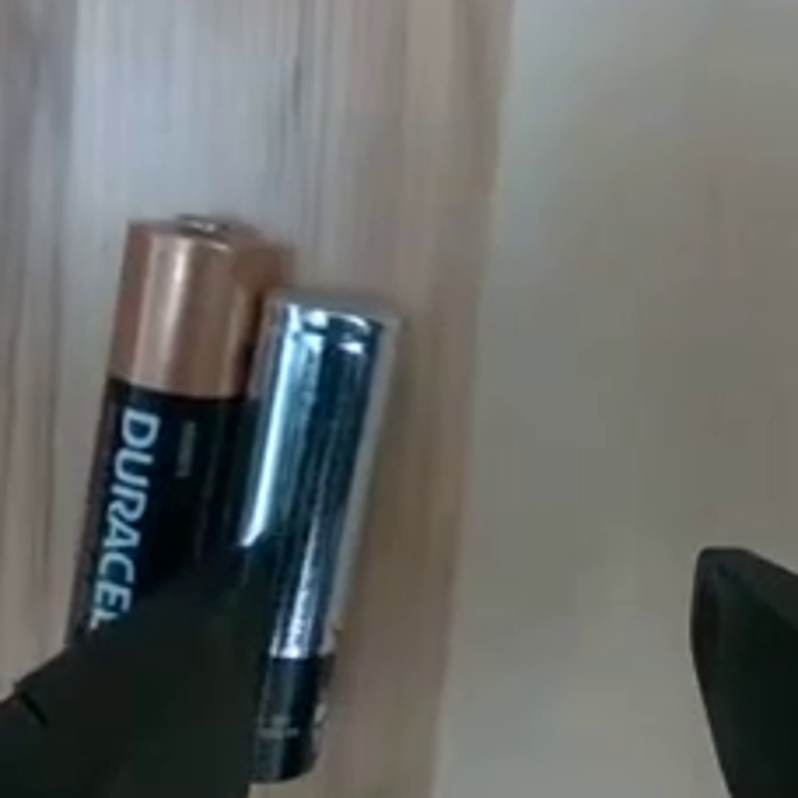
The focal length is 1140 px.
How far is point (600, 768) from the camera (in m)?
0.121
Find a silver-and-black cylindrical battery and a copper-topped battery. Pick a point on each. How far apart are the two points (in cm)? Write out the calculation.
Silver-and-black cylindrical battery: pixel (330, 334), depth ≈ 10.5 cm
Copper-topped battery: pixel (204, 264), depth ≈ 10.8 cm
Difference in the image plane ≈ 1.4 cm
Depth difference = 10.8 - 10.5 = 0.3 cm
Straight-line distance = √(difference in the image plane² + depth difference²) = √(1.4² + 0.3²) = 1.4 cm
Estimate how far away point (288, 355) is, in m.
0.105
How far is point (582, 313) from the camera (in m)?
0.112
